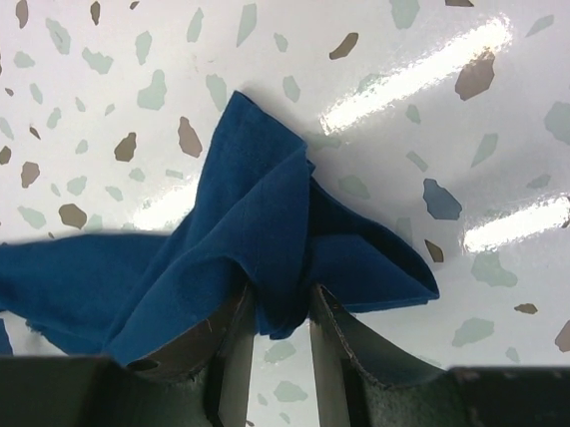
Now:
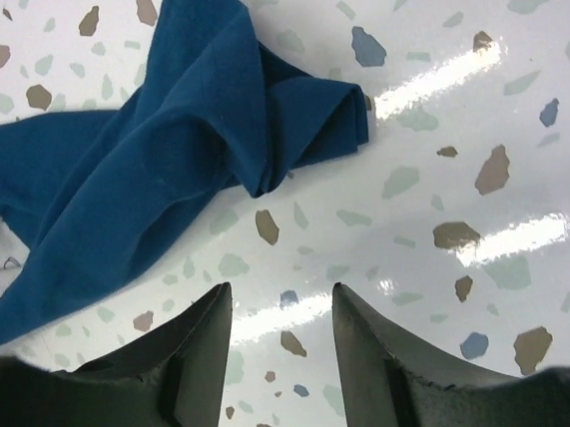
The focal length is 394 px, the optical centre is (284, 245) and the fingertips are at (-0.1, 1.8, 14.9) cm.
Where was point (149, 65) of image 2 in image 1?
[199, 195]
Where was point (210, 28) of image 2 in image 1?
[268, 164]
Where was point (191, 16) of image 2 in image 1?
[247, 152]
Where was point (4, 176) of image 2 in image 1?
[43, 296]
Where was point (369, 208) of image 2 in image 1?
[438, 353]
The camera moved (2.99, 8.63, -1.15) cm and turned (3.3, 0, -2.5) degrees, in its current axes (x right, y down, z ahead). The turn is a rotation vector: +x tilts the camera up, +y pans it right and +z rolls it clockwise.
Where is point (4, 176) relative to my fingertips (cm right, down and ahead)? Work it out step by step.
In image 1: (43, 296)
Lens distortion: small
Without the rotation = (43, 296) rotated by (-3.3, 0, 2.5) degrees = (38, 309)
Parallax in y = 309 − 176 = 133 px
Pixels from centre = 309 − 245 = 64 px
Depth = (focal length × move down − pixels from centre × move ahead) ÷ parallax = (394 × 8.63 − 64 × (-1.15)) ÷ 133 = (3400.22 − (-73.6)) ÷ 133 = 3473.82 ÷ 133 = 26.1 cm
Right of the camera ≈ -18.8 cm
Down from the camera ≈ -4.7 cm
From the fingertips = (right, down, depth) − fingertips = (-18.8, -4.7, 26.1) − (-0.1, 1.8, 14.9) = (-18.7, -6.5, 11.2) cm
Between the fingers? no
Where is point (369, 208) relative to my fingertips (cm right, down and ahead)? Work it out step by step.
In image 1: (438, 353)
Lens distortion: small
Without the rotation = (438, 353) rotated by (-3.3, 0, 2.5) degrees = (435, 385)
Parallax in y = 385 − 208 = 177 px
Pixels from centre = 385 − 245 = 140 px
Depth = (focal length × move down − pixels from centre × move ahead) ÷ parallax = (394 × 8.63 − 140 × (-1.15)) ÷ 177 = (3400.22 − (-161)) ÷ 177 = 3561.22 ÷ 177 = 20.1 cm
Right of the camera = (x − centre x) × depth ÷ focal length = (369 − 284) × 20.1 ÷ 394 = 4.3 cm
Down from the camera = (y − centre y) × depth ÷ focal length = (208 − 245) × 20.1 ÷ 394 = -1.9 cm
From the fingertips = (right, down, depth) − fingertips = (4.3, -1.9, 20.1) − (-0.1, 1.8, 14.9) = (4.4, -3.7, 5.2) cm
Between the fingers? no
